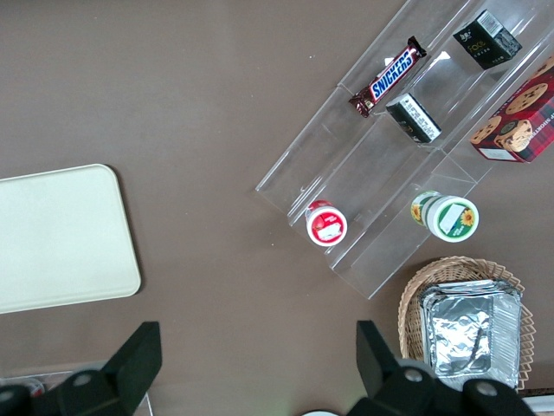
the spot at [325, 122] camera range: 0.590 m
nearer item, the spot at [306, 382] vs the spot at [324, 13]: the spot at [324, 13]
sensor-to-spot at [139, 59] distance: 0.582 m
depth to the spot at [209, 251]: 0.643 m
